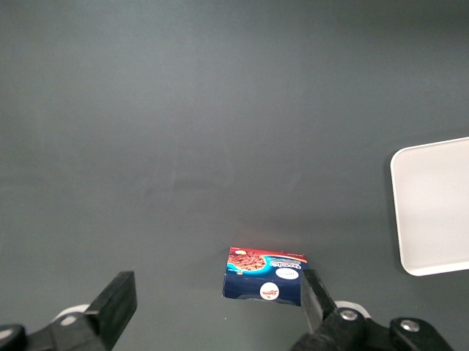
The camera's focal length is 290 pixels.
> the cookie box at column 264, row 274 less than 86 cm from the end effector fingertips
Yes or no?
yes
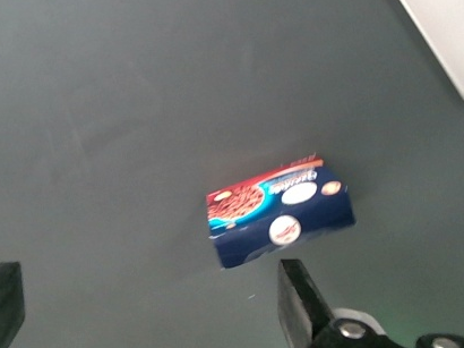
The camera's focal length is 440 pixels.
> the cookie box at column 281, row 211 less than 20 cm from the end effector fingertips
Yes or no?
no
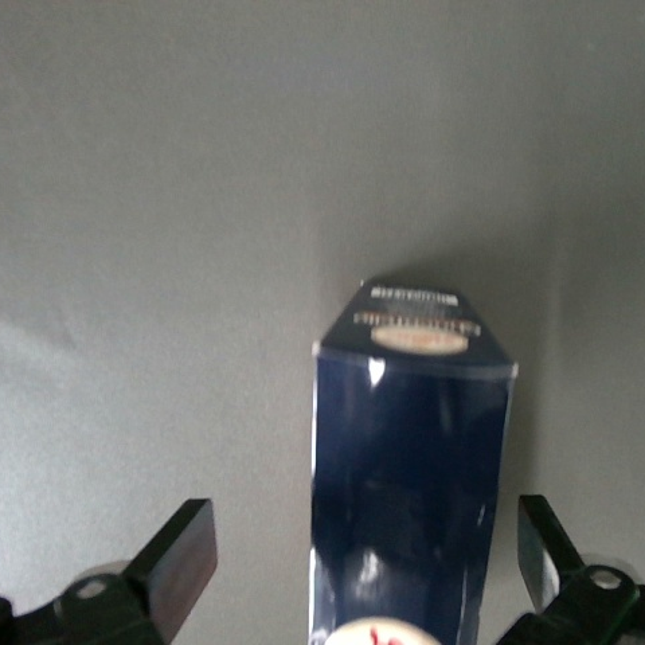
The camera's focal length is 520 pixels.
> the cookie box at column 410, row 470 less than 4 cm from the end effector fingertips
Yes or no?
no
